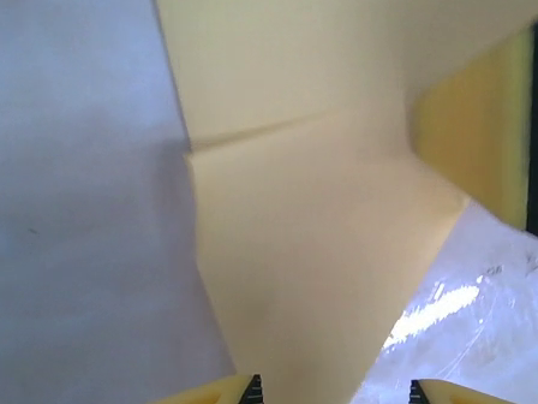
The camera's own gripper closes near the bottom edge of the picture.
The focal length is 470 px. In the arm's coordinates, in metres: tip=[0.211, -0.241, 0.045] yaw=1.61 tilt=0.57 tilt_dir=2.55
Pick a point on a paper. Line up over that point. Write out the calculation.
Paper: pixel (305, 40)
Where the gripper would land: (293, 357)
Gap right in the image ≈ 0.001 m
Gap up in the image ≈ 0.083 m
Image right, in the arm's axes = (cos(yaw), sin(yaw)) = (cos(1.61), sin(1.61)) = (-0.039, 0.999)
Image up, in the arm's axes = (-sin(yaw), cos(yaw)) = (-0.999, -0.039)
Move = gap right × image right + gap up × image up = 0.001 × (-0.039, 0.999) + 0.083 × (-0.999, -0.039) = (-0.083, -0.002) m
Goal = tip + move = (0.211, -0.241) + (-0.083, -0.002) = (0.128, -0.243) m
Length of the move = √((-0.083)² + (-0.002)²) = 0.083 m
Lined up before the move (within 0.02 m)? 0.083 ≥ 0.02, so no
